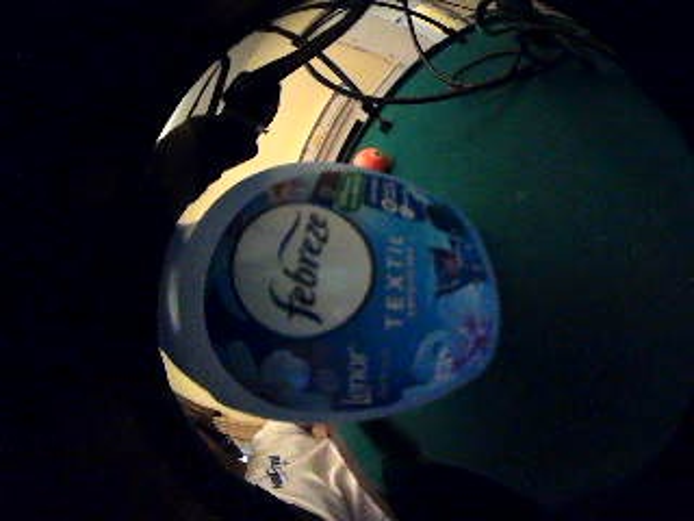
**Is the separation between the surface at (480, 218) and the camera under 0.2 m?
[1] Yes
[2] No**
1

**Not the pixel distance, the real one: how far is the surface at (480, 218) from the surface at (506, 246)?
[1] 0.062 m
[2] 0.029 m
[3] 0.014 m**
2

**Of the surface at (506, 246) and the surface at (560, 278), which lies nearer to the camera?
[1] the surface at (560, 278)
[2] the surface at (506, 246)**
1

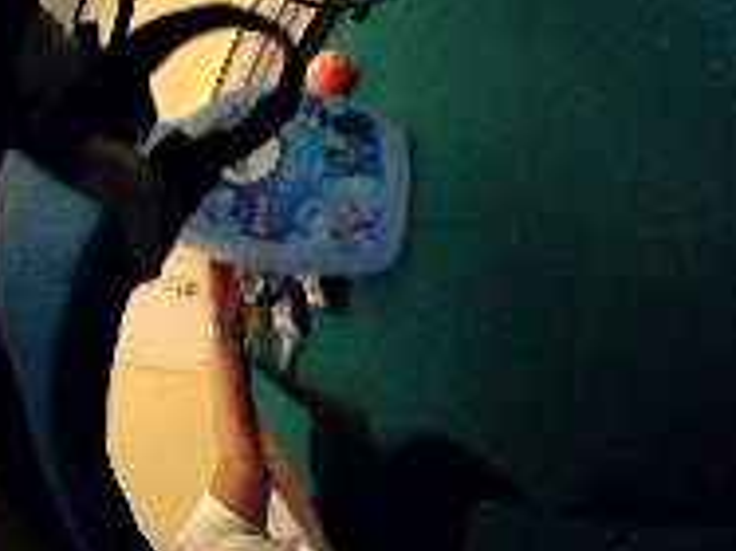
**Is the separation between the surface at (505, 147) and the camera under 0.2 m?
[1] No
[2] Yes**
2

**Not the pixel distance, the real one: how far is the surface at (301, 206) from the surface at (592, 9)?
[1] 0.078 m
[2] 0.041 m
[3] 0.148 m**
3

**Of the surface at (289, 222) and the surface at (592, 9), which lies nearer to the camera?
[1] the surface at (289, 222)
[2] the surface at (592, 9)**
2

